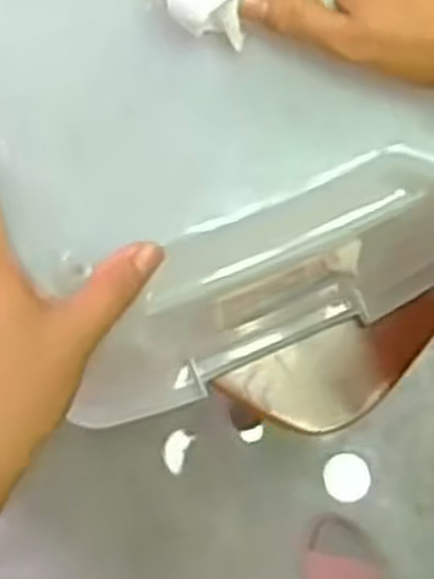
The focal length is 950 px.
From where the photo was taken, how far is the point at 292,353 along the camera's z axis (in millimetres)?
664

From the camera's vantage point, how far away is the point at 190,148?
1.536 feet

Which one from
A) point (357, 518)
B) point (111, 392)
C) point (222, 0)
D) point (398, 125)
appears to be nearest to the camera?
point (222, 0)

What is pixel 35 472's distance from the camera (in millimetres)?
1351

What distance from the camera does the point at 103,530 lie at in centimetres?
137.0

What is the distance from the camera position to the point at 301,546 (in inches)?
53.08

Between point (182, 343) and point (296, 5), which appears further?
point (182, 343)

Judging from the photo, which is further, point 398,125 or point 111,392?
point 111,392

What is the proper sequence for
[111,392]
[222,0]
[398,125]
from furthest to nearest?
[111,392]
[398,125]
[222,0]

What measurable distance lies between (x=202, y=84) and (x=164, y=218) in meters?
0.07

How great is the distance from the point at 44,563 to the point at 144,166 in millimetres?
1010

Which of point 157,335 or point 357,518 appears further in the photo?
point 357,518

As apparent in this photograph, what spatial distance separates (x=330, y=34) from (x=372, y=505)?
1016 millimetres

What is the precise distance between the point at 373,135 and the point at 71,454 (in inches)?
38.68

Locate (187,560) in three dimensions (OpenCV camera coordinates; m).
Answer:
(-0.040, 0.364, 1.376)

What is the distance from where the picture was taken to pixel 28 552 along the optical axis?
1.36 m

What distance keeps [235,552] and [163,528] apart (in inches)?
4.07

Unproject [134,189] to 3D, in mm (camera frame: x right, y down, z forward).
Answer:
(-41, -49, 466)

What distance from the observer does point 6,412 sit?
395mm

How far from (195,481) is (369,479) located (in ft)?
0.78

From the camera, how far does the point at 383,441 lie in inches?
53.29

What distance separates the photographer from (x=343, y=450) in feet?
4.39

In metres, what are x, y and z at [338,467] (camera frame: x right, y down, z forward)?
(0.162, 0.233, 1.324)
